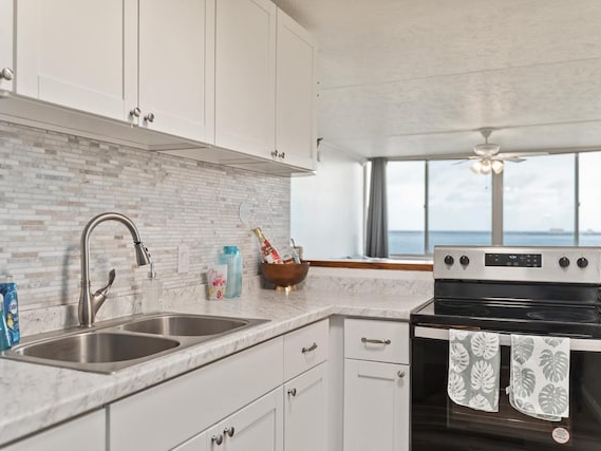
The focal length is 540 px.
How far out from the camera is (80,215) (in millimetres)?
1767

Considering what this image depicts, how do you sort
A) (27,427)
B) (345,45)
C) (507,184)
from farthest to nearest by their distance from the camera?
(507,184), (345,45), (27,427)

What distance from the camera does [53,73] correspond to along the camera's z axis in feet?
4.38

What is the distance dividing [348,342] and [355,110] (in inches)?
136

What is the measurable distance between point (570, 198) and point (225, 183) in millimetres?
7181

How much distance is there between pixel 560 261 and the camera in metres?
2.46

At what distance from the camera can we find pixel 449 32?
3.04 meters

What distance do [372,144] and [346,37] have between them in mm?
4563

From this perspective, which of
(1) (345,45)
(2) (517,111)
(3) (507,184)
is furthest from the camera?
(3) (507,184)

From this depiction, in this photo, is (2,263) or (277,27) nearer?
(2,263)

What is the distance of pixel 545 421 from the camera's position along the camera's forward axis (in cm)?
195

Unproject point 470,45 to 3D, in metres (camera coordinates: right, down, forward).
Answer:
(1.01, -1.07, 3.26)

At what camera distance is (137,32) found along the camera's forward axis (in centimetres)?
162

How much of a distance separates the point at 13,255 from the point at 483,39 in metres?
2.72

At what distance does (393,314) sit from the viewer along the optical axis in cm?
221

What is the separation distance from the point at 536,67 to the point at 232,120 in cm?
259

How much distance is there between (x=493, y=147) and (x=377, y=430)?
4483mm

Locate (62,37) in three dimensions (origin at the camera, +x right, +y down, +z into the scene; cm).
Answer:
(-60, -48, 137)

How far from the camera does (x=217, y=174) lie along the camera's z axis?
2536 mm

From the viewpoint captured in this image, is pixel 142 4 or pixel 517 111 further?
pixel 517 111

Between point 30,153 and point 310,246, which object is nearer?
point 30,153

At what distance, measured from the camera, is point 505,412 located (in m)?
2.00

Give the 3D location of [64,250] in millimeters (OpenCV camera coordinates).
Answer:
(-748, 81, 1709)
